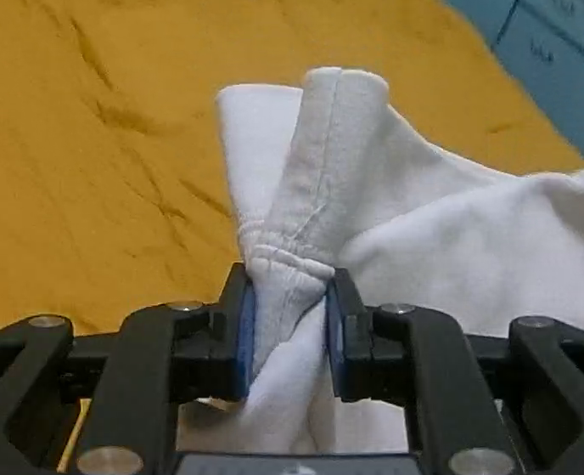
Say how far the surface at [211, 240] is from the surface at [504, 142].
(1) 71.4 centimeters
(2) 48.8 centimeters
2
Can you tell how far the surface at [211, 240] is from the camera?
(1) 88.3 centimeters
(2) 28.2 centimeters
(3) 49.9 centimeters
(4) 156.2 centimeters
3
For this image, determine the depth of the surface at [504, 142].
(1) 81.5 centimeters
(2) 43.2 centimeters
1
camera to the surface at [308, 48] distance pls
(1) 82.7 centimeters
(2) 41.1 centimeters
1
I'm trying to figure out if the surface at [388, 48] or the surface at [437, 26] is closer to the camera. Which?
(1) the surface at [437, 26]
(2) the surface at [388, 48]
2
